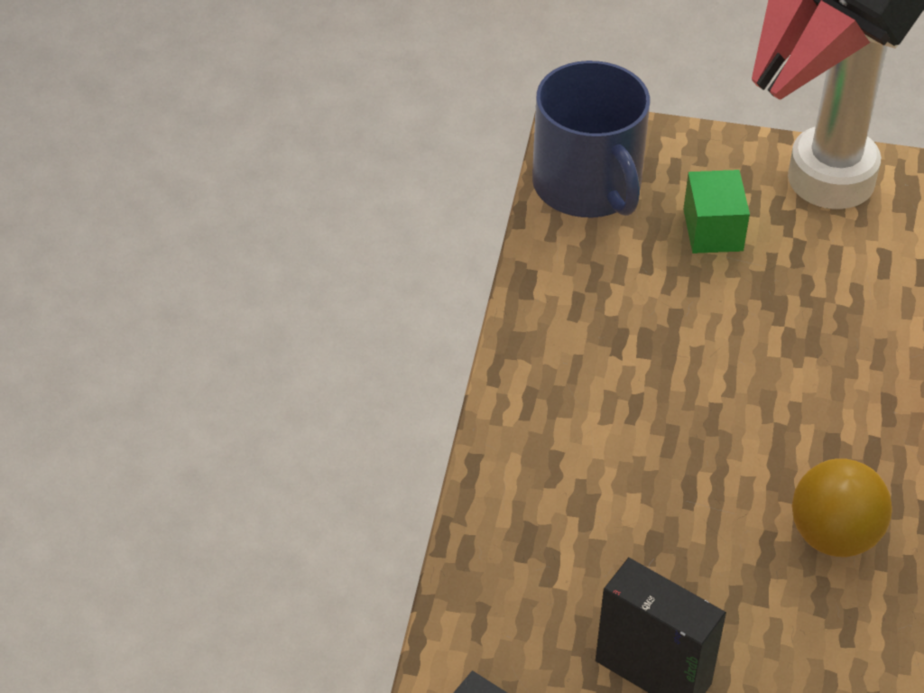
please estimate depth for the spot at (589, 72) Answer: Approx. 151 centimeters
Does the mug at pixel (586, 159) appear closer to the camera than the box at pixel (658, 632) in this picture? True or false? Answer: False
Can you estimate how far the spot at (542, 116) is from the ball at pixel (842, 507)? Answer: Approx. 40 centimeters
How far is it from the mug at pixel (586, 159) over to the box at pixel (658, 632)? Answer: Approx. 44 centimeters
